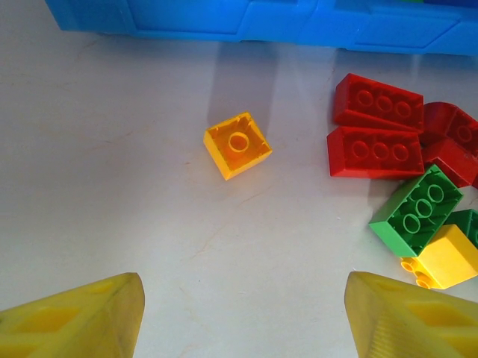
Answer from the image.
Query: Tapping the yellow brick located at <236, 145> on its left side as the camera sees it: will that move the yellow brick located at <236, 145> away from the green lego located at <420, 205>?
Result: no
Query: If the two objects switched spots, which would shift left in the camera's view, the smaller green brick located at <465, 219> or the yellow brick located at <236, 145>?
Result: the smaller green brick
